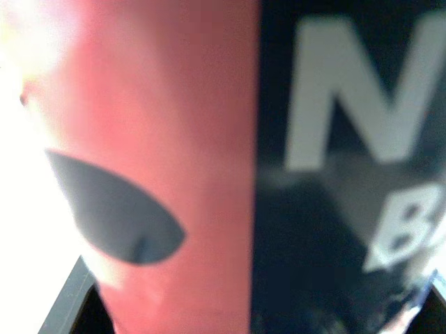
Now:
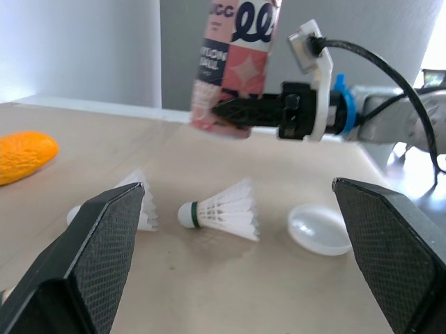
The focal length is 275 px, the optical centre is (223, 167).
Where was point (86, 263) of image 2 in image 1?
on the gripper
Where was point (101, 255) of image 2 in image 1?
on the gripper
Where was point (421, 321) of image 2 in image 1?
on the gripper
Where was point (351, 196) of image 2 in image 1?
on the gripper
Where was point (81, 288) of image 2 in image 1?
on the gripper
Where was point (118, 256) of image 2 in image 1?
on the gripper
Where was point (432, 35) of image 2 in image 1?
out of view
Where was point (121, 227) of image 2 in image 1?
on the gripper
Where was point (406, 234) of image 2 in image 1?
on the gripper
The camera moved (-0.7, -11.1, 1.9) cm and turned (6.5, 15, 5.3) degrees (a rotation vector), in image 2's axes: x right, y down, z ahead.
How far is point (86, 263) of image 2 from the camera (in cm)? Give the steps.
In image 1: it moves with the camera, so can't triangulate
Estimated depth ≈ 6.0 cm
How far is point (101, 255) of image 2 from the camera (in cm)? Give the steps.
In image 1: it moves with the camera, so can't triangulate
Estimated depth ≈ 6.7 cm
